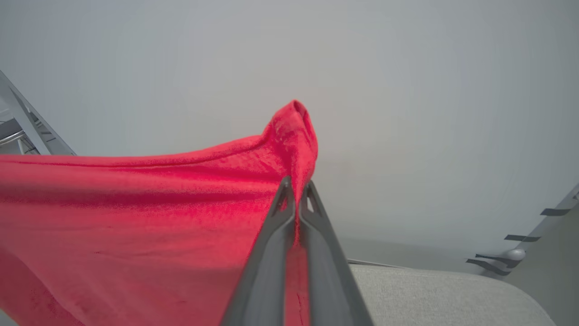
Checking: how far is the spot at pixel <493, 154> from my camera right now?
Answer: About 33.4 cm.
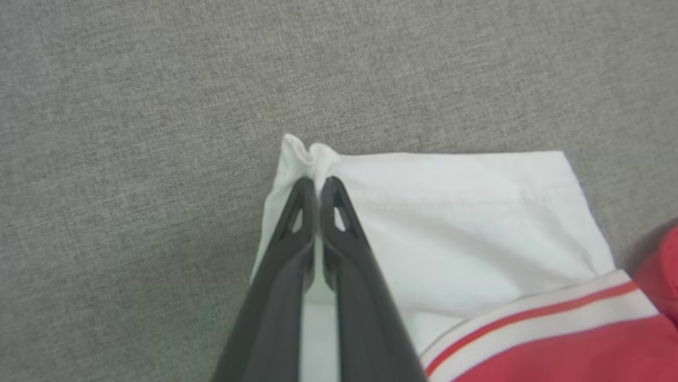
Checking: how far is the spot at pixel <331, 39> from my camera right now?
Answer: About 12.7 cm.
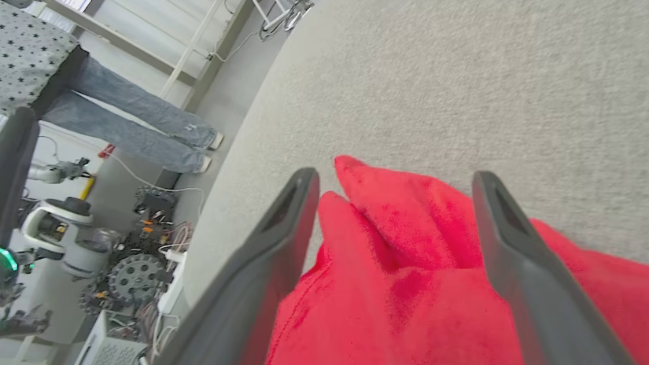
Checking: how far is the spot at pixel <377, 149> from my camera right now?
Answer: About 27.7 cm.
